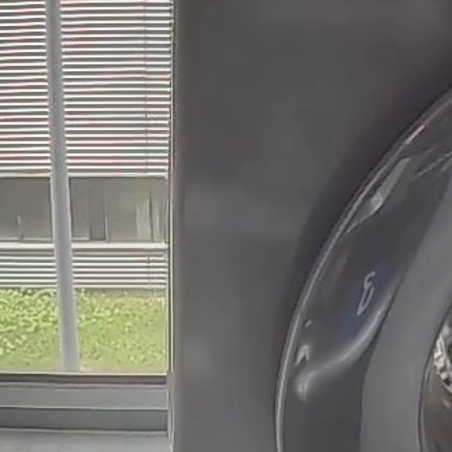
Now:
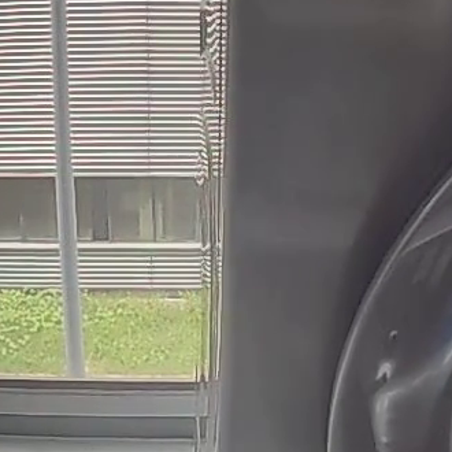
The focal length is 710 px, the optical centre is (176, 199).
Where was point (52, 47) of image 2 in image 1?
[48, 48]
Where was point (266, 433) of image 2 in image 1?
[220, 416]
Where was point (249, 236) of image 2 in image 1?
[199, 227]
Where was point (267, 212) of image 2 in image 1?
[218, 205]
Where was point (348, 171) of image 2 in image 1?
[292, 163]
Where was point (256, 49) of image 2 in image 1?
[201, 47]
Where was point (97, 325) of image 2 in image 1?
[94, 324]
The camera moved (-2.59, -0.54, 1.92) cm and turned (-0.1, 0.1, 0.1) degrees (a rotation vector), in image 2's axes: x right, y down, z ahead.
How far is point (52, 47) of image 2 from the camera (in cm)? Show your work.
Match in image 1: (48, 48)
Lens distortion: small
Corrected for the turn = (48, 48) rotated by (0.1, -0.1, -0.1) degrees = (46, 47)
Disparity in x = 46 - 52 = -6 px, too small to triangulate
Depth ≈ 98.6 cm
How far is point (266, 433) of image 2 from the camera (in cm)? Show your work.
Match in image 1: (220, 416)
Lens distortion: too large to triangulate
Depth ≈ 39.3 cm
